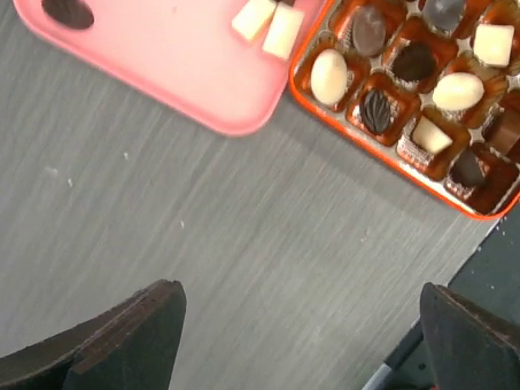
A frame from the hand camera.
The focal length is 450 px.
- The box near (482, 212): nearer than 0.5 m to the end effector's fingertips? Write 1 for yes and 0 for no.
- 1
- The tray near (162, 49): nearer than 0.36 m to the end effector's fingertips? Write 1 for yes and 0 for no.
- 1
